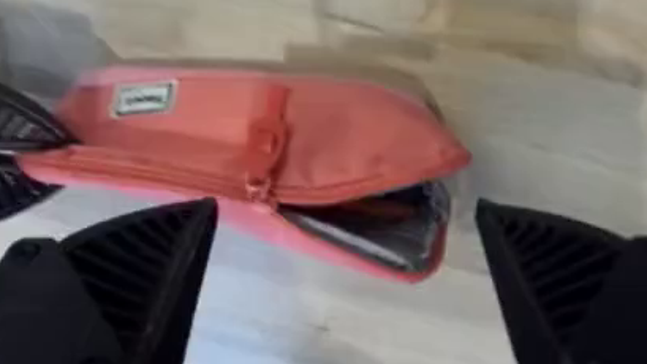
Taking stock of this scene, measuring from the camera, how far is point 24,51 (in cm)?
36.2

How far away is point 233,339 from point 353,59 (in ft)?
0.745

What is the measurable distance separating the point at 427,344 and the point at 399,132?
0.187m

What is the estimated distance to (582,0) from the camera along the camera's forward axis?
0.286 metres

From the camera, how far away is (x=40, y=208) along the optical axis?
41.1 centimetres

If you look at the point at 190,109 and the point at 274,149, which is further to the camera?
the point at 190,109

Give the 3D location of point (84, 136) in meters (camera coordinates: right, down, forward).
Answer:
(-0.126, -0.024, 0.310)

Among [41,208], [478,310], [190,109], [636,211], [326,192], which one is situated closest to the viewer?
[326,192]

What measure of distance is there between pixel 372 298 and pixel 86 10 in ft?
0.830

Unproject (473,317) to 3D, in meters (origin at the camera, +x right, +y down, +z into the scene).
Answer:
(0.098, 0.089, 0.379)

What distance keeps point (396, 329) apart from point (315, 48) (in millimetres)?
198

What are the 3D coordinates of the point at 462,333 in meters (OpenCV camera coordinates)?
(0.093, 0.101, 0.386)

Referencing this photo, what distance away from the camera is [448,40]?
308mm

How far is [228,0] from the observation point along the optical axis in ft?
1.058

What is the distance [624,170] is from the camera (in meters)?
0.319

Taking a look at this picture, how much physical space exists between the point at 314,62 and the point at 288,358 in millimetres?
220

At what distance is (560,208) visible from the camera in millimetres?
335

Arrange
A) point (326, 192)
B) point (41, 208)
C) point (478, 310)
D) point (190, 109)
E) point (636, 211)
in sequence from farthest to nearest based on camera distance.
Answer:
point (41, 208), point (478, 310), point (636, 211), point (190, 109), point (326, 192)

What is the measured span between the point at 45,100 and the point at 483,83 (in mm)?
272

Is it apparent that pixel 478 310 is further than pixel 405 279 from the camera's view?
Yes

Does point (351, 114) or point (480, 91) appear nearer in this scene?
point (351, 114)

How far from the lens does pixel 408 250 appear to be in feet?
0.928

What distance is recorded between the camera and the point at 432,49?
31.1cm
